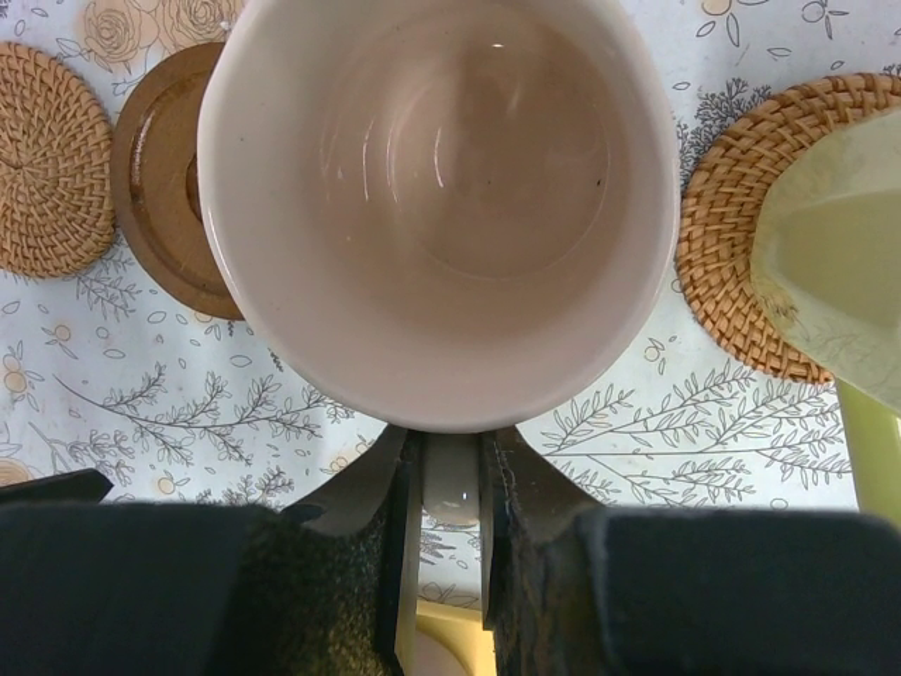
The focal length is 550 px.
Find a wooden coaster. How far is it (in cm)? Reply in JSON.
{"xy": [58, 221], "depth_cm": 24.5}
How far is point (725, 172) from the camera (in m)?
0.194
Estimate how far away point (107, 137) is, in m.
0.231
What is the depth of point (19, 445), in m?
0.285
